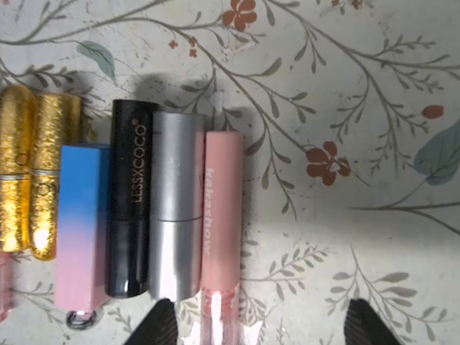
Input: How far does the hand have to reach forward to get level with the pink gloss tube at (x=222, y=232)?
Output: about 44 millimetres
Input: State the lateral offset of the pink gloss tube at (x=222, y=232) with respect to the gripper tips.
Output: left by 19 millimetres
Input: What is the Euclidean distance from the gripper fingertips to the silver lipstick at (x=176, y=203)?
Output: about 60 millimetres
